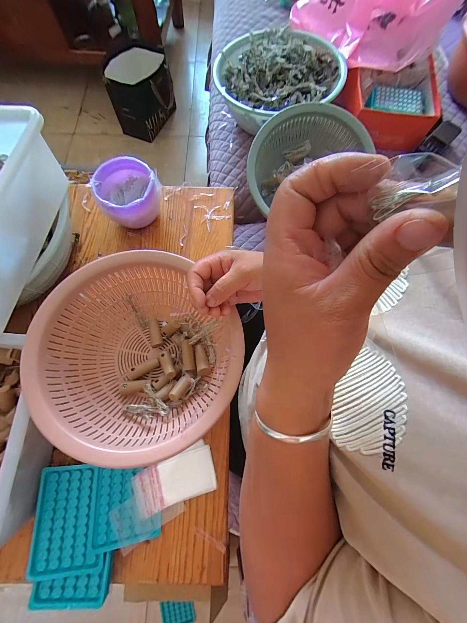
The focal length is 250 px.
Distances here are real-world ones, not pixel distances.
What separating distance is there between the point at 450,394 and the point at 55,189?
538 millimetres

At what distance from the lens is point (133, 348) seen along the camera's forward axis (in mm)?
447

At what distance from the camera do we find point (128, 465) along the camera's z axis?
297 millimetres

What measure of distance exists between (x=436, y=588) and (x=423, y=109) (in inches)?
34.48

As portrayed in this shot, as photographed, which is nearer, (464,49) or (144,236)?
(144,236)

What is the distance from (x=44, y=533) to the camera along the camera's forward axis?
0.348m

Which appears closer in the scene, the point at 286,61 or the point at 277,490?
the point at 277,490

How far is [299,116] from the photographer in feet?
1.819

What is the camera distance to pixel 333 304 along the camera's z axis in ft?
0.398

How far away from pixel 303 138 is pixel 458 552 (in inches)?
28.78

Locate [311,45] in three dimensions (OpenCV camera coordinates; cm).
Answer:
(19.4, -66.4, 62.9)

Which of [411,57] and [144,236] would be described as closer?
[144,236]

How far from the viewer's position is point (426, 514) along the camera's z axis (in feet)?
0.467

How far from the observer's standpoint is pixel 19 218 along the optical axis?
339mm

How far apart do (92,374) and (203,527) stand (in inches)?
11.54

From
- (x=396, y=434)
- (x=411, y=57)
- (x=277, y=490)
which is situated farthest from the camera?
(x=411, y=57)

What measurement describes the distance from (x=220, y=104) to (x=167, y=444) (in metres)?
0.895

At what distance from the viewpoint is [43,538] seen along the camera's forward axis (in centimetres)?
34.6

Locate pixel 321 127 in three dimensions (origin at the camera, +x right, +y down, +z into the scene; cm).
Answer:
(20.1, -41.9, 57.4)

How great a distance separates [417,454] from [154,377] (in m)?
0.372

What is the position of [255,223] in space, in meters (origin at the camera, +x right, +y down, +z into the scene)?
(0.058, -0.235, 0.678)

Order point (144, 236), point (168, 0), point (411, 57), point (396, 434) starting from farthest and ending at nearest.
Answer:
1. point (168, 0)
2. point (411, 57)
3. point (144, 236)
4. point (396, 434)

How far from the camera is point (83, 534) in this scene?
1.162 ft
